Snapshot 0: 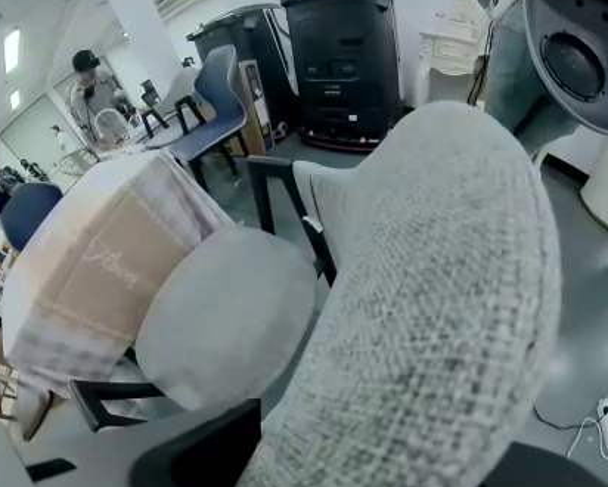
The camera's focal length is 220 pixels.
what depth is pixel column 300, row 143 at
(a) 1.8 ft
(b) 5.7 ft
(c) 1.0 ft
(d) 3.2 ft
(b)

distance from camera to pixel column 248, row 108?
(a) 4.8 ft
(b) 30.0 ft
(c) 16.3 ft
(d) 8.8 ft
(a)

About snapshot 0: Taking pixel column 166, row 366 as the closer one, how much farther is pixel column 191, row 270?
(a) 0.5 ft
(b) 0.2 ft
(a)

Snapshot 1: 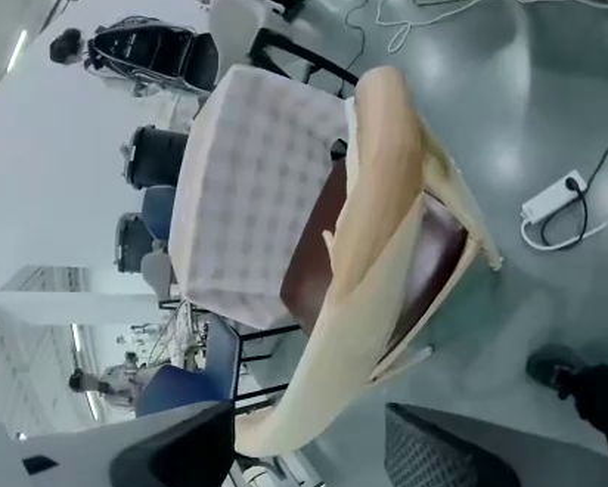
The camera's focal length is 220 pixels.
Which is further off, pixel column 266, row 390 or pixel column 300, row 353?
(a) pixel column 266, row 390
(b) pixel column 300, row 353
(b)

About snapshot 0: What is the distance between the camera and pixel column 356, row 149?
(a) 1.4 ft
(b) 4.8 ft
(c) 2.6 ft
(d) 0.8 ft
(b)

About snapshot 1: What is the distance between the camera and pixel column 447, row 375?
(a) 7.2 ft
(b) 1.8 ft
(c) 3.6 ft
(b)

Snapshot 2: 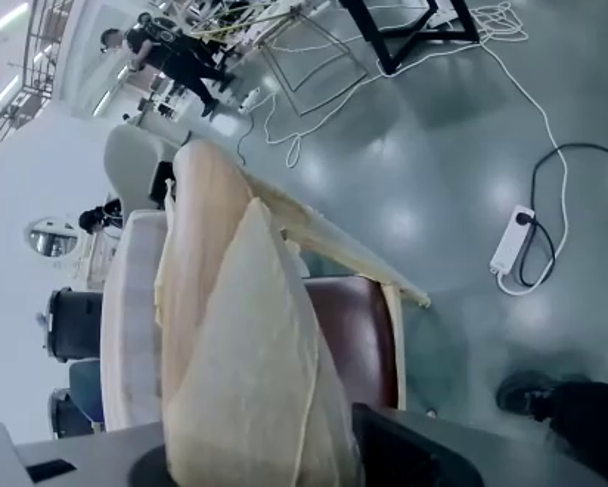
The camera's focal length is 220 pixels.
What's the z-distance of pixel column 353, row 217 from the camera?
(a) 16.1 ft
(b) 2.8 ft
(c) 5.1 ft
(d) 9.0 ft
(b)

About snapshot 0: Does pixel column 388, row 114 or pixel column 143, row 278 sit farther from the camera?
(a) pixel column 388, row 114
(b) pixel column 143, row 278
(a)

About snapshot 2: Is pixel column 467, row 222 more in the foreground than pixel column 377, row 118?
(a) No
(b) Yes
(b)

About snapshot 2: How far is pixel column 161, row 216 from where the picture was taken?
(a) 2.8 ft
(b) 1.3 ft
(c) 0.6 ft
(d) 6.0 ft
(b)

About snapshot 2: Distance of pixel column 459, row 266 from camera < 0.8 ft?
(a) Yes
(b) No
(b)

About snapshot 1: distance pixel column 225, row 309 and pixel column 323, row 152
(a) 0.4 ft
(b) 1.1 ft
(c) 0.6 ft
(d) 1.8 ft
(d)

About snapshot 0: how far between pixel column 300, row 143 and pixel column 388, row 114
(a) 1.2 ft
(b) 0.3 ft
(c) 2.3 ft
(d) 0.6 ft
(c)

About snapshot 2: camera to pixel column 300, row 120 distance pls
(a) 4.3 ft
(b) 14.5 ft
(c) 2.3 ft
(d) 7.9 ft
(a)

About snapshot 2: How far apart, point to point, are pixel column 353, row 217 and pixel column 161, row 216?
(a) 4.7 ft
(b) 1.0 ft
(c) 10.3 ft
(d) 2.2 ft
(d)

